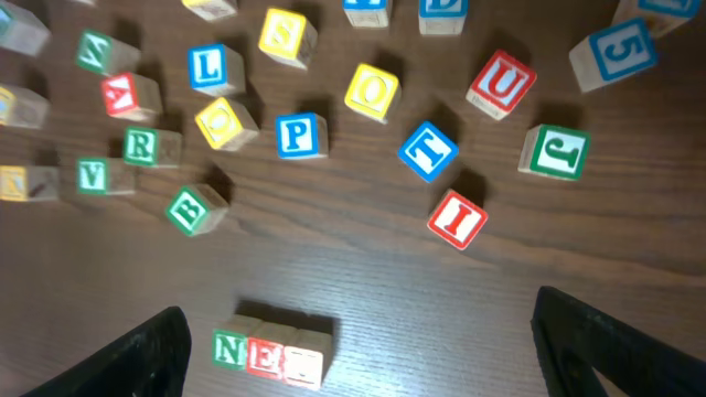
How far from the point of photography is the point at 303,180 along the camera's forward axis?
28.7 cm

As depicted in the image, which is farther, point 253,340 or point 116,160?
point 116,160

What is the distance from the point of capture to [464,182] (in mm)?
261

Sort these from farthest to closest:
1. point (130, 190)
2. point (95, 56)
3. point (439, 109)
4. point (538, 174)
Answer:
1. point (130, 190)
2. point (95, 56)
3. point (439, 109)
4. point (538, 174)

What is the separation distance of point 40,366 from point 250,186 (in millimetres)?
299

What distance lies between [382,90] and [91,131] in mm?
275

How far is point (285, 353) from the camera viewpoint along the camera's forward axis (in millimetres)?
268

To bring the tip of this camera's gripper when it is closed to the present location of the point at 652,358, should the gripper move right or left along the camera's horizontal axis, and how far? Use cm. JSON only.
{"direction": "right", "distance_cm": 5.0}

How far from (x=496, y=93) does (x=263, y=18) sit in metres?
0.190

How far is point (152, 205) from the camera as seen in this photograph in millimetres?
319

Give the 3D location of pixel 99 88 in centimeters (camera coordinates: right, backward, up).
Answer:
(-22.7, -32.2, 9.8)

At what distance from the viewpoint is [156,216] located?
0.319m

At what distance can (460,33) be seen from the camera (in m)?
0.255

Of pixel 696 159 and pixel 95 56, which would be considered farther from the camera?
pixel 95 56

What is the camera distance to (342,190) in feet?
0.923

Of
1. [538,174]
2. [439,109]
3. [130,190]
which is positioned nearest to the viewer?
[538,174]

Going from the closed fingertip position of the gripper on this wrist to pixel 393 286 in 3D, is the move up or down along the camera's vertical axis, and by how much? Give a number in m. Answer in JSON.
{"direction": "down", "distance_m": 0.035}

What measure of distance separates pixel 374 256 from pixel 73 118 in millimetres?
306

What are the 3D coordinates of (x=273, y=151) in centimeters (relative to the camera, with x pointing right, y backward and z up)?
(-6.2, -29.1, 3.7)

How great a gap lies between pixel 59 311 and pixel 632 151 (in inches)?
20.07

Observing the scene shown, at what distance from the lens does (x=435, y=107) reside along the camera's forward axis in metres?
0.262

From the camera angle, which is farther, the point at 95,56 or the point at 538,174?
the point at 95,56

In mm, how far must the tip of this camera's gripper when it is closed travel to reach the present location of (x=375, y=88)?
182

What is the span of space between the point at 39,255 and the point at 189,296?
0.170m

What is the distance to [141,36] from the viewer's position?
1.016 ft

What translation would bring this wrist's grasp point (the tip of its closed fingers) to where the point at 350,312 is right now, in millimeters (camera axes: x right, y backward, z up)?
(1, -192, -58)

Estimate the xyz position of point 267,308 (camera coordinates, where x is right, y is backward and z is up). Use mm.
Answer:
(-69, -302, -94)
